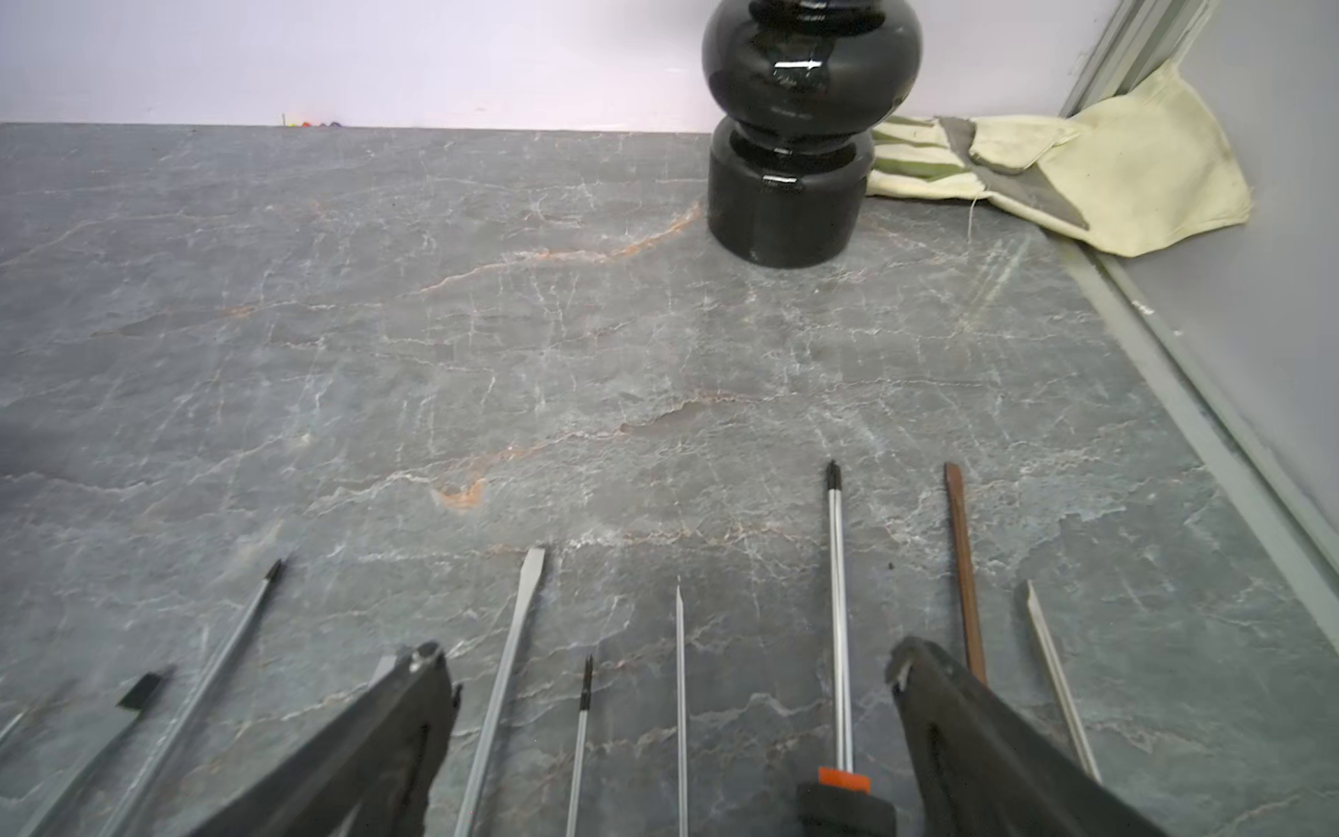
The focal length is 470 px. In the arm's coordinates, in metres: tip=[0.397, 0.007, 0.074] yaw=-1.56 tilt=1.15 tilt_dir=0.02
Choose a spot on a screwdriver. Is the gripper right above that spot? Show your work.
Screwdriver: at (839, 809)
Where the gripper would land: (676, 725)
Offset right in the picture ≈ 0.040 m
Offset up in the picture ≈ -0.018 m
Picture right, in the arm's axes = (cos(yaw), sin(yaw)) = (cos(-1.56), sin(-1.56)) = (0.011, -1.000)
Picture up, in the arm's axes = (-sin(yaw), cos(yaw)) = (1.000, 0.011)
Move = offset right × picture right + offset up × picture up = 0.040 × (0.011, -1.000) + (-0.018) × (1.000, 0.011) = (-0.018, -0.040) m
New position = tip + move = (0.397, 0.007) + (-0.018, -0.040) = (0.379, -0.033) m
Distance to move = √((-0.018)² + (-0.040)²) = 0.044 m
Lined up (within 0.02 m)? 0.044 ≥ 0.02, so no
